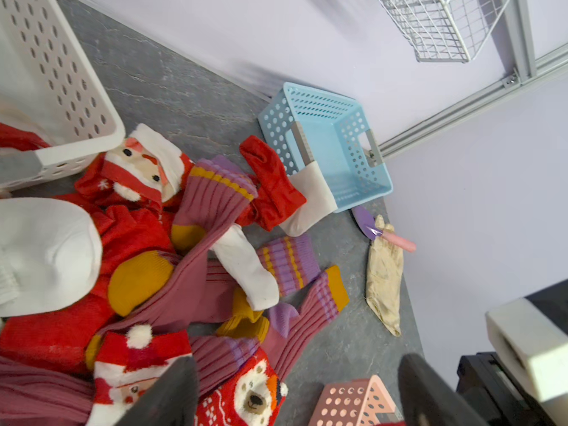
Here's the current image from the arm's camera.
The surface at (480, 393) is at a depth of 15.8 cm.
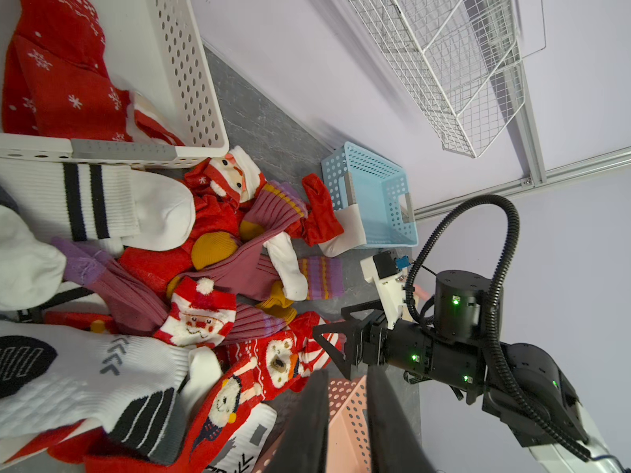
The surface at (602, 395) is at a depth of 54.5 cm.
